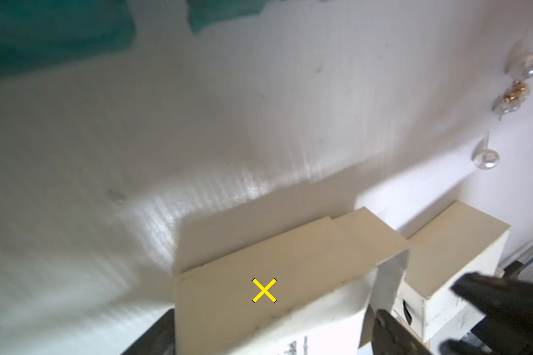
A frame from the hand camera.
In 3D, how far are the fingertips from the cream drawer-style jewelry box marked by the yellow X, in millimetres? It measures 18 mm.
